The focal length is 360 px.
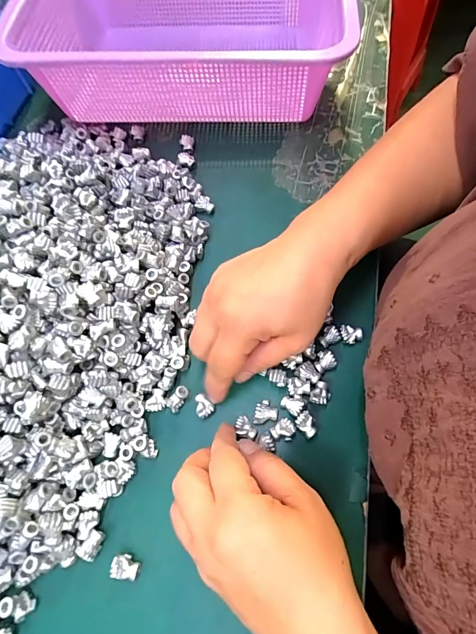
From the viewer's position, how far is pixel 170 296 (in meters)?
0.28

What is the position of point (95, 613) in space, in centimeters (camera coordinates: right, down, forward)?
(-8.9, 18.6, 23.6)

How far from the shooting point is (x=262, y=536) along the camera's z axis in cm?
17.8

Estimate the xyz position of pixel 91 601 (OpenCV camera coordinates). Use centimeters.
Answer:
(-9.2, 18.0, 23.8)

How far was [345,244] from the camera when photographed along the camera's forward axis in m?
0.23

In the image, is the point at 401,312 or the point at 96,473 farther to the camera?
the point at 96,473

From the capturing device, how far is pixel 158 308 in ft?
0.93

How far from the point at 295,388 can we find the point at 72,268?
18.1 cm

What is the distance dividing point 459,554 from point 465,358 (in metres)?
0.08

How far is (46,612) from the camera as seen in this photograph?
0.24 meters

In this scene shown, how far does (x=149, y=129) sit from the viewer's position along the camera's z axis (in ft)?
1.25

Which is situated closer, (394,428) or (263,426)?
(394,428)

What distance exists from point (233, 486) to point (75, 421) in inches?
5.25

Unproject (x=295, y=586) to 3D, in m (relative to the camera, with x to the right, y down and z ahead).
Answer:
(0.027, 0.126, 0.172)

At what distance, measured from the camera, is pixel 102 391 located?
26.3cm

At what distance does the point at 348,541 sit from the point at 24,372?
0.24 m

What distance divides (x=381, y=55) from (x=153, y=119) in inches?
10.67

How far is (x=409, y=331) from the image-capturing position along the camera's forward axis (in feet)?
0.65

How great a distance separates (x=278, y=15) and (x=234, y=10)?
0.163 feet

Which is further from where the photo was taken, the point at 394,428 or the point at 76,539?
the point at 76,539

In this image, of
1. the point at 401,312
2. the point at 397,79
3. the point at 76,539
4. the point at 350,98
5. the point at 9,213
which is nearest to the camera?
the point at 401,312

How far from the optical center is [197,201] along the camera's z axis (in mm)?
330

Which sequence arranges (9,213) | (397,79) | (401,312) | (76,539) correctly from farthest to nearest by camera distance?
(397,79) > (9,213) > (76,539) > (401,312)
